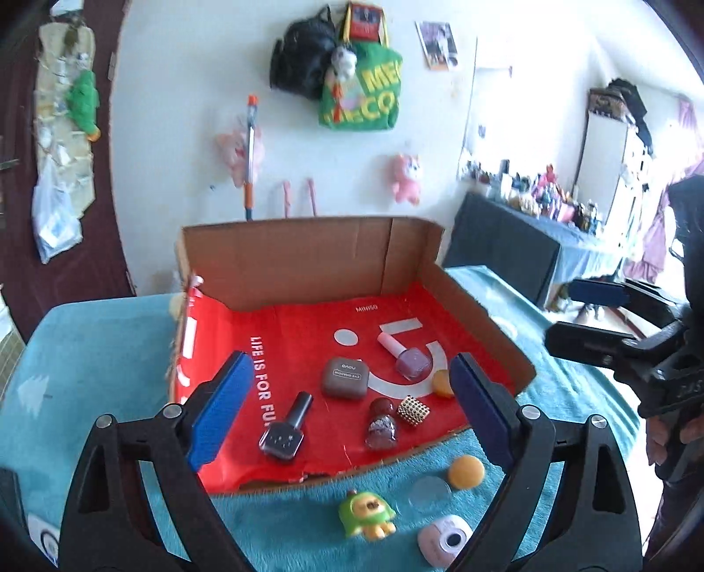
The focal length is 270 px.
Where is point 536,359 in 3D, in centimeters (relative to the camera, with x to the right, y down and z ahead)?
(29.9, 12.6, 34.8)

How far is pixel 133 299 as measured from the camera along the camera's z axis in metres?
0.35

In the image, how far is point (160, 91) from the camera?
71.3 cm

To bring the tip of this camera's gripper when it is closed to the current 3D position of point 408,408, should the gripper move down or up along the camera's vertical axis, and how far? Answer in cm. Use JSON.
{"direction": "down", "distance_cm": 9.3}

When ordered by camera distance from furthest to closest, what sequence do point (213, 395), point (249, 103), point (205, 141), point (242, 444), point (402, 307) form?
point (205, 141)
point (249, 103)
point (402, 307)
point (242, 444)
point (213, 395)

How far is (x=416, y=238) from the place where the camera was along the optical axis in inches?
15.96

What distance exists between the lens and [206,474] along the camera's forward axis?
0.523 ft

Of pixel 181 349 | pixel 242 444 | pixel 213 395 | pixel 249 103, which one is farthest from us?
pixel 249 103

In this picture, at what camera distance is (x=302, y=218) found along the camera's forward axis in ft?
1.09

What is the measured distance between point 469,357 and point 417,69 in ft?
4.45

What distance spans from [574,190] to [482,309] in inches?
87.77

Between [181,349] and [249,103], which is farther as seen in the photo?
[249,103]

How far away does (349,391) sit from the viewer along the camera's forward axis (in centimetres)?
26.4

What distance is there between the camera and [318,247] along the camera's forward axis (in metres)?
0.36

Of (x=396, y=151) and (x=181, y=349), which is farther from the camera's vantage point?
(x=396, y=151)

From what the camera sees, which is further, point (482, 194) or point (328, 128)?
point (482, 194)

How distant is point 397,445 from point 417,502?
65 millimetres

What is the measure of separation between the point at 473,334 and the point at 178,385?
1.155 ft

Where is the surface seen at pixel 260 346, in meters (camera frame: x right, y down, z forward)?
(-0.112, 0.082, 0.323)

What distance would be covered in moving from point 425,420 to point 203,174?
119.2 centimetres

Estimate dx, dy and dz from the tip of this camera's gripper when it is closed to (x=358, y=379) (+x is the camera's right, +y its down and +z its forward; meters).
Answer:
(0.010, 0.070, 0.143)

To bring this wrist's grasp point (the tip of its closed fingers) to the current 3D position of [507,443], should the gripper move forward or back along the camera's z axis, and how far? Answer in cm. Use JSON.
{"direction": "back", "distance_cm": 7.2}

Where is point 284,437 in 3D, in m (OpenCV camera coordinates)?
(-0.058, 0.138, 0.207)

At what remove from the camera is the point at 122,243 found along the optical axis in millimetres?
998

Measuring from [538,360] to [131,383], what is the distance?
22.74 inches

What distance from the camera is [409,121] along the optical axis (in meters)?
1.10

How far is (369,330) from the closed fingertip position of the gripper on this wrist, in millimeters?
251
